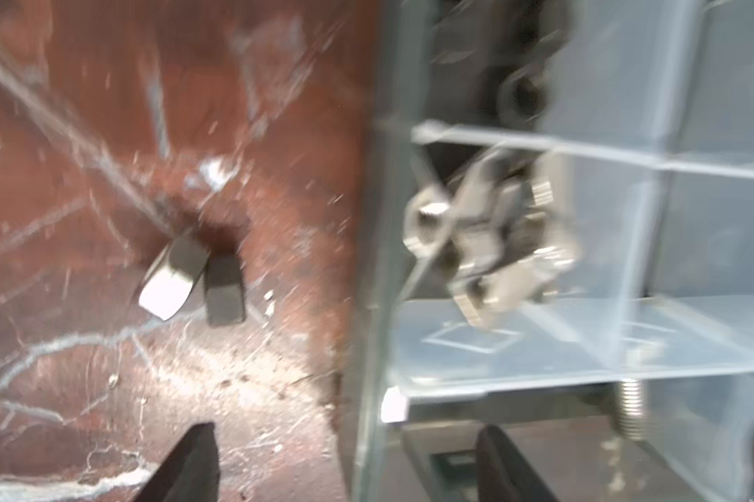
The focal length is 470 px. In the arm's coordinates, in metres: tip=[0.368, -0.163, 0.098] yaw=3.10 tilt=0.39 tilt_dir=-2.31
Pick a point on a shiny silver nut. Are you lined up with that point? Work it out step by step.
Shiny silver nut: at (173, 273)
Spot straight below the gripper: (289, 294)
Gap right in the image ≈ -0.039 m
Gap up in the image ≈ 0.018 m
Image right, in the arm's axes = (cos(yaw), sin(yaw)) = (cos(3.10), sin(3.10)) = (-0.999, 0.042)
Image up, in the arm's axes = (-sin(yaw), cos(yaw)) = (-0.042, -0.999)
Move = gap right × image right + gap up × image up = -0.039 × (-0.999, 0.042) + 0.018 × (-0.042, -0.999) = (0.038, -0.020) m
New position = tip + move = (0.368, -0.163) + (0.038, -0.020) = (0.406, -0.183) m
Length of the move = √(0.038² + (-0.020)²) = 0.043 m
Lined up (within 0.02 m)? 0.043 ≥ 0.02, so no
